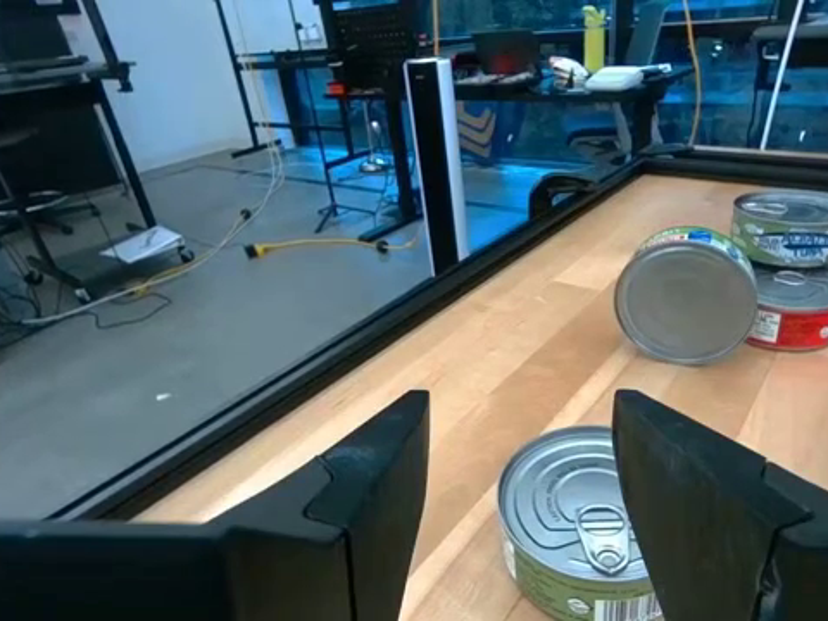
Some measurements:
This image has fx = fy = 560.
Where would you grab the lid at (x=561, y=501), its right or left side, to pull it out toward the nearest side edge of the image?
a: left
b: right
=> b
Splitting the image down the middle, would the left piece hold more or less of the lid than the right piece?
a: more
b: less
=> b
